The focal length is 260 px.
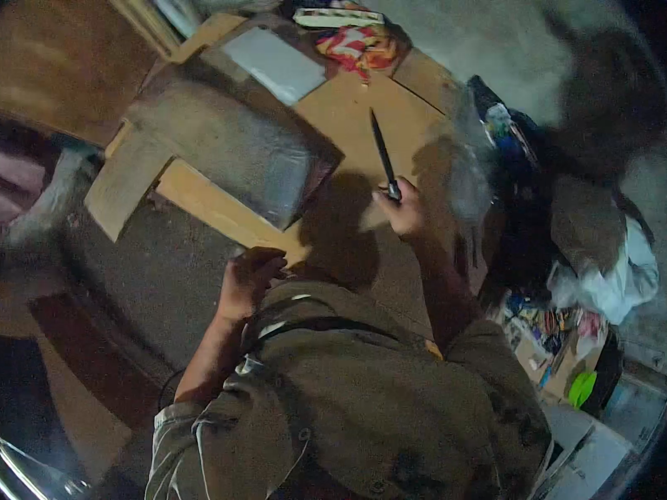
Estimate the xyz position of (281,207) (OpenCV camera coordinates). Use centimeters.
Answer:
(-9.6, -7.9, 46.8)

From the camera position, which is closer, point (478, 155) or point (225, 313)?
point (225, 313)

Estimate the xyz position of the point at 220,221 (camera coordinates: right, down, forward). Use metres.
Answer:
(-0.235, -0.060, 0.499)

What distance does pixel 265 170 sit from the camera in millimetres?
460

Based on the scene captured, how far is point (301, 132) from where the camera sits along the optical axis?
48.5 cm

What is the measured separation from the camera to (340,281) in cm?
51.5

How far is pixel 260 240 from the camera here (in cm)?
51.3

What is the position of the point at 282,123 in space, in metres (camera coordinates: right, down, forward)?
(-0.099, -0.261, 0.474)

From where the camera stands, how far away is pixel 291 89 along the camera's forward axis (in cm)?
47.2

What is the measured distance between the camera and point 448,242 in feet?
1.849

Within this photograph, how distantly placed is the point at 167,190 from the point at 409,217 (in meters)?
0.493

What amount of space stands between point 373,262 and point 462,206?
10.86 inches

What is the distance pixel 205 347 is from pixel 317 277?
0.856ft

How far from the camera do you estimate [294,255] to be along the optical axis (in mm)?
512

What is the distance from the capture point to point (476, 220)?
22.73 inches

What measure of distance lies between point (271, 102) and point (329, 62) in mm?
187

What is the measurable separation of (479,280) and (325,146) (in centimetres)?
50.1

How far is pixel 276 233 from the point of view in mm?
509

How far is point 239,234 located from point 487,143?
0.685 m
